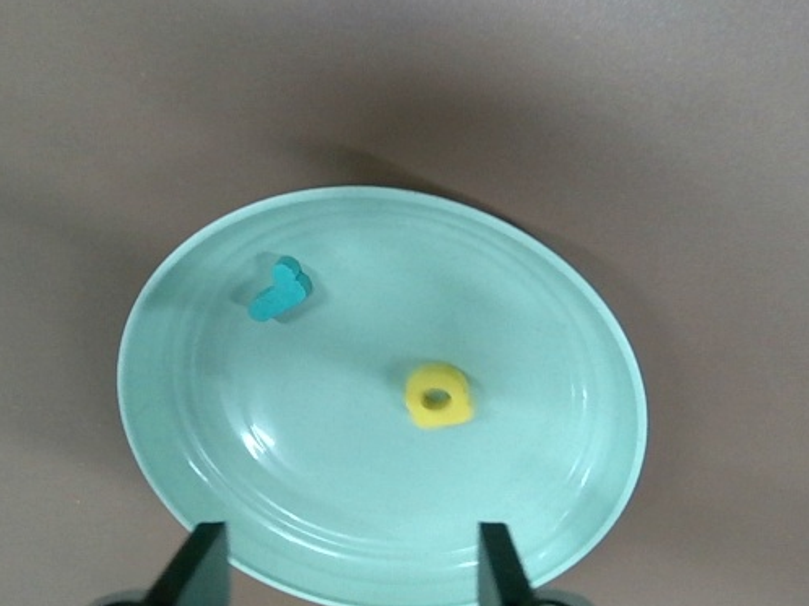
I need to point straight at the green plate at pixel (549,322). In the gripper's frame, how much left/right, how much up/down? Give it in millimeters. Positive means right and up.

[+66, +53]

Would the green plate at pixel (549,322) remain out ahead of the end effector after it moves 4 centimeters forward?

yes

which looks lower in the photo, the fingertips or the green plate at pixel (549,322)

the fingertips

